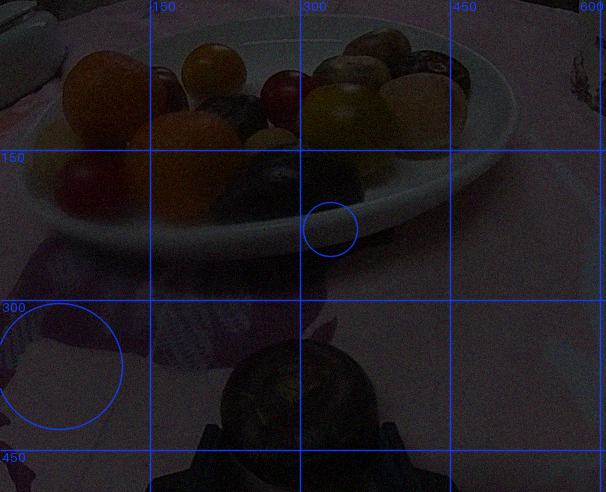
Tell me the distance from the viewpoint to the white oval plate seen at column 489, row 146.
It's 17 centimeters away.
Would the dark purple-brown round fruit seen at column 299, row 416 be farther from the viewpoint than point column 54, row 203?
no
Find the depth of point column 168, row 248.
Approximately 14 centimeters.
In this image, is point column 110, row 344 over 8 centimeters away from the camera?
yes
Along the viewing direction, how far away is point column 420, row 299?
I'd say 15 centimeters.
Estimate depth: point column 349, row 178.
Around 14 centimeters.
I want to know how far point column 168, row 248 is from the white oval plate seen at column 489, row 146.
The distance is about 13 centimeters.
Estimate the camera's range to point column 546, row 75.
The camera is 29 centimeters from point column 546, row 75.
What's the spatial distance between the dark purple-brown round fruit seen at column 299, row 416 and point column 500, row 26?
39 centimeters
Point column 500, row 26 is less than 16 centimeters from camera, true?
no
